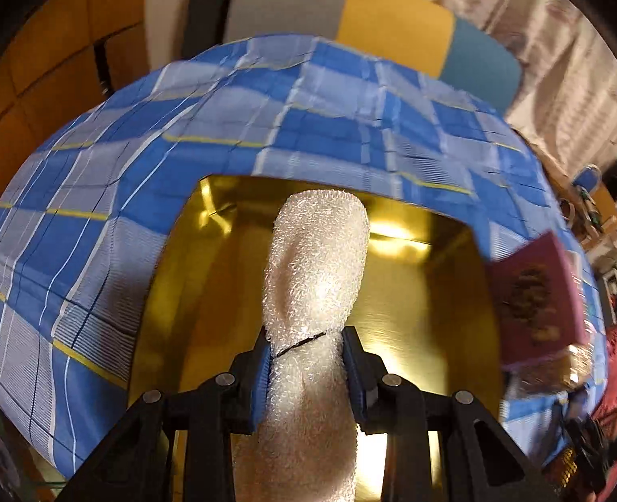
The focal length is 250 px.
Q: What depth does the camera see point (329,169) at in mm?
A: approx. 292 millimeters
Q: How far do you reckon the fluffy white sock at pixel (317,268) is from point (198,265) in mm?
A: approx. 146 millimeters
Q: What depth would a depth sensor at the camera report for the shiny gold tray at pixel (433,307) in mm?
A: approx. 220 millimeters
